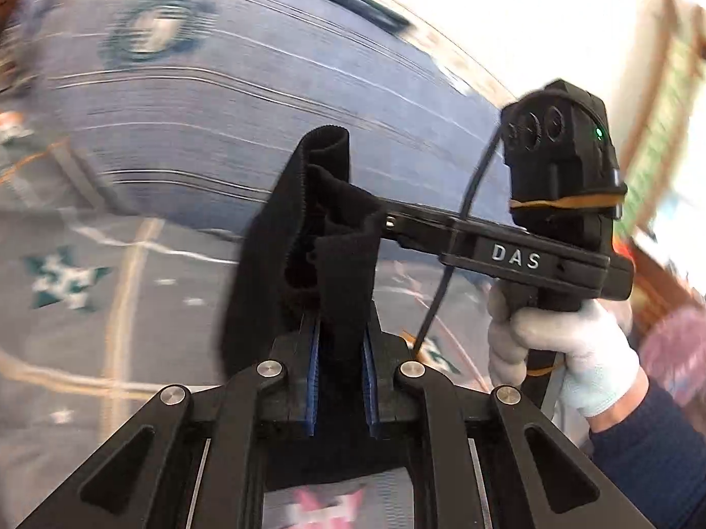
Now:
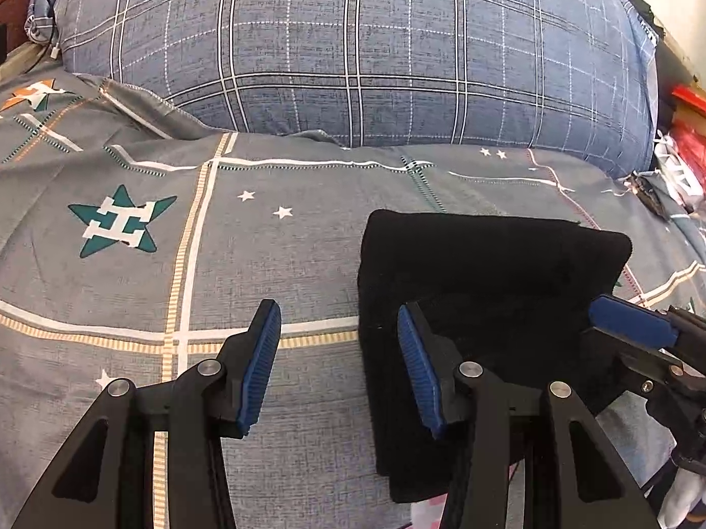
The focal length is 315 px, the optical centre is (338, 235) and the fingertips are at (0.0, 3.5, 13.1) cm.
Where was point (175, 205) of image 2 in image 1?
[110, 275]
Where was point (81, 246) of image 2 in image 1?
[33, 298]
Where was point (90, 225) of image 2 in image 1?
[39, 279]
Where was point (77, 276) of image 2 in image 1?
[31, 323]
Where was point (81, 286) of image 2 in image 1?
[34, 333]
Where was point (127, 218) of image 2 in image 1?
[70, 279]
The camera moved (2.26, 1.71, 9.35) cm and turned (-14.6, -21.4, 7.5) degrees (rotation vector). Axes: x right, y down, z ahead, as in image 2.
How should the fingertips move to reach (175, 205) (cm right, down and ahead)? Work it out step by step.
Match in image 1: (110, 275)
Lens distortion: too large to triangulate
Estimated depth ≈ 27.2 cm
Right of the camera ≈ -15.6 cm
Down from the camera ≈ -2.9 cm
From the fingertips = (right, down, depth) - fingertips = (-15.6, -2.9, 27.2) - (0.0, 3.5, 13.1) = (-15.6, -6.4, 14.1) cm
Between the fingers? no
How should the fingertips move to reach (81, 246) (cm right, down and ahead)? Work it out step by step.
Match in image 1: (33, 298)
Lens distortion: too large to triangulate
Estimated depth ≈ 20.3 cm
Right of the camera ≈ -21.9 cm
Down from the camera ≈ 1.0 cm
From the fingertips = (right, down, depth) - fingertips = (-21.9, 1.0, 20.3) - (0.0, 3.5, 13.1) = (-21.9, -2.5, 7.2) cm
Between the fingers? no
